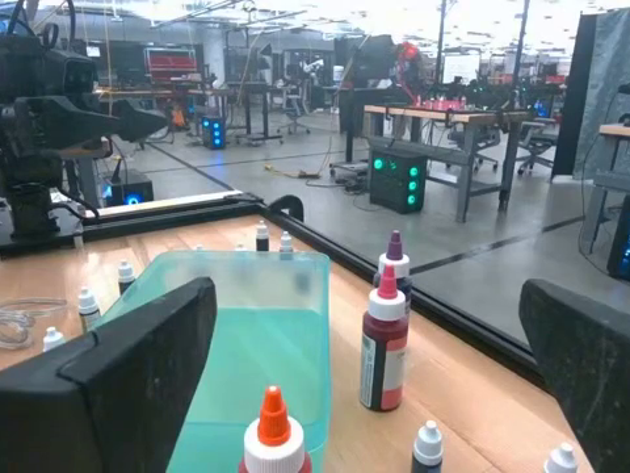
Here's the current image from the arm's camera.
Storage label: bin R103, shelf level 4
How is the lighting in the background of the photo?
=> Bright, with overexposed ceiling lights
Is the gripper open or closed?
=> The gripper is open, with its two dark fingers wide apart.
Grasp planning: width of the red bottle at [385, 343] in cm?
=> 3.3 cm
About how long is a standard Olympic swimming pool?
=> A standard Olympic swimming pool is 50 metres long.
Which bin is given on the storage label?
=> R103
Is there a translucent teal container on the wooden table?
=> Yes, a translucent teal container is on the table.
